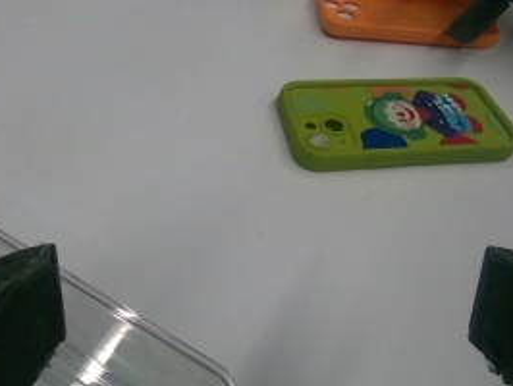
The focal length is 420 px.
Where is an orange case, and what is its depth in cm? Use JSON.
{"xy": [409, 22], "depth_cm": 36.7}
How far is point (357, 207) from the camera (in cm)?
23.8
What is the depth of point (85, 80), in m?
0.293
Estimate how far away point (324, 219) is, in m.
0.231
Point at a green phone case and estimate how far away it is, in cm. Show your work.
Location: (361, 124)
Opposite edges: (285, 127), (508, 119)
Apparent size = sqrt((508 - 285)^2 + (127 - 119)^2) = 223 px
Actual size ≈ 15.1 cm
Distance = focal length * actual size / apparent size = 420 * 15.1 / 223 = 28.4 cm
